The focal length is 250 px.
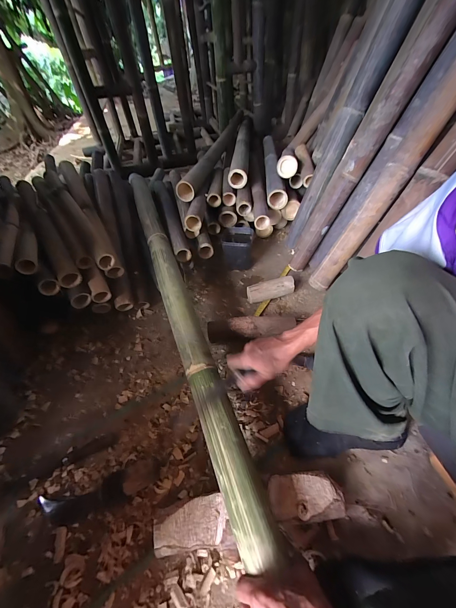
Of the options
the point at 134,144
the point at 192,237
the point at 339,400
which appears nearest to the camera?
the point at 339,400

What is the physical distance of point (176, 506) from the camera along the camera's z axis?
445 mm

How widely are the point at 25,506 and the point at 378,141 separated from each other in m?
1.147

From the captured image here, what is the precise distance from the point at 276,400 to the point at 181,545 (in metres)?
0.323

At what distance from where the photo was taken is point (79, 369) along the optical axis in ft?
2.344

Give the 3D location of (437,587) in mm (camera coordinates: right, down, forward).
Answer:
(244, 330, 296)

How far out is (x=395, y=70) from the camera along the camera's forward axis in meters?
0.603

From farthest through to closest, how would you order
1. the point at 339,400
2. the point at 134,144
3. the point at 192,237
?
the point at 134,144 > the point at 192,237 > the point at 339,400

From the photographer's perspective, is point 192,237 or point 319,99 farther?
point 319,99

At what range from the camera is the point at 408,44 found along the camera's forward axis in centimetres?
57.4

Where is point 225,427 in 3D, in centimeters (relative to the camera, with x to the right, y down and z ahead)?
(-0.5, 23.0, 47.1)

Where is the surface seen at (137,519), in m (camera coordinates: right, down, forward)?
(-0.172, 0.408, 0.481)

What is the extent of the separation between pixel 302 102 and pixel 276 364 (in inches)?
78.47

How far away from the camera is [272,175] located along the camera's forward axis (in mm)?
983

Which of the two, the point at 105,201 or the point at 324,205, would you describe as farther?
the point at 105,201

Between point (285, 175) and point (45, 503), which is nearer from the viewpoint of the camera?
point (45, 503)

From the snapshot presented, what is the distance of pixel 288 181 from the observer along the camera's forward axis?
0.962 metres

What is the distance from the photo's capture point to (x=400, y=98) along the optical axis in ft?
1.943

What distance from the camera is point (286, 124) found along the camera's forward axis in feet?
6.623

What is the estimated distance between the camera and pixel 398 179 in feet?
2.020

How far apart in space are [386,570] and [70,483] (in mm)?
581

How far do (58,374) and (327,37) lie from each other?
2556 mm

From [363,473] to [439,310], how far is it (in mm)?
440
